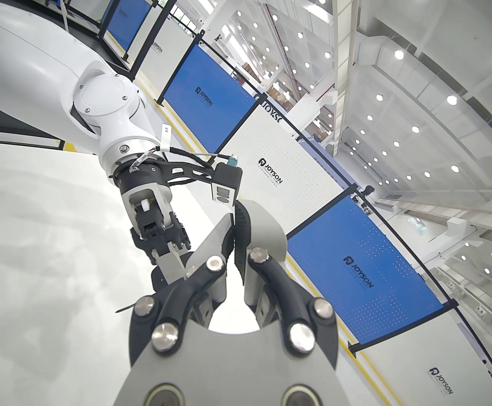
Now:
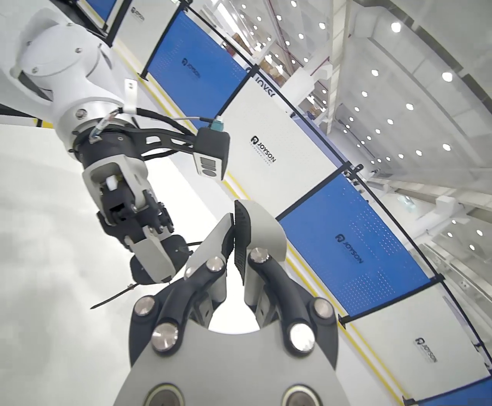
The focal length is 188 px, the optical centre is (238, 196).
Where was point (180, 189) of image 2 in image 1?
[191, 209]
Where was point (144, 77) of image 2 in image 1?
[160, 103]
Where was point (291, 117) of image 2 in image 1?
[297, 140]
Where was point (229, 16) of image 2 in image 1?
[240, 47]
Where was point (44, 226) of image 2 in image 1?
[73, 240]
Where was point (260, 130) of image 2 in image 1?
[268, 153]
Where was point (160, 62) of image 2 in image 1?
[175, 90]
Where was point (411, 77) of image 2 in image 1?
[416, 101]
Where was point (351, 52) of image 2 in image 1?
[356, 78]
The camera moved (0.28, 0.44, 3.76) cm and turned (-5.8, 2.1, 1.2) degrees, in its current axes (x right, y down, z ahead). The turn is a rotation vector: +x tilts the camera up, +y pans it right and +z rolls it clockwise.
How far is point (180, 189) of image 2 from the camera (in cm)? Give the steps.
In image 1: (191, 209)
Lens distortion: small
Corrected for the turn = (191, 209) rotated by (5.8, -2.1, -1.2) degrees = (184, 191)
Disparity in x = 184 - 180 = 4 px, too small to triangulate
Estimated depth: about 59.6 cm
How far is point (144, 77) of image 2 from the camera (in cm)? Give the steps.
In image 1: (160, 103)
Lens distortion: small
Corrected for the turn = (160, 103) rotated by (5.8, -2.1, -1.2) degrees = (145, 78)
Disparity in x = 145 - 144 = 1 px, too small to triangulate
Estimated depth: about 202.1 cm
